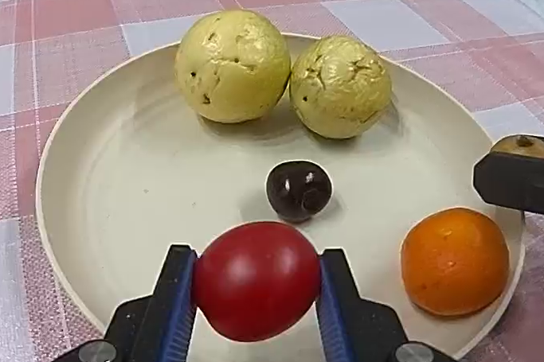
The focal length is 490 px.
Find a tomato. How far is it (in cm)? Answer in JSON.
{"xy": [258, 276], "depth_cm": 10.5}
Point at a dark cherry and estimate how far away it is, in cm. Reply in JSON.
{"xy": [298, 186], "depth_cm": 18.5}
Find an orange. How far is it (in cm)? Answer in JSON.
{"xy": [457, 251], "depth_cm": 15.1}
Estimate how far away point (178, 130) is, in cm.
23.1
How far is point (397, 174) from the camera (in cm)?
22.5
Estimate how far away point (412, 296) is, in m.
0.159
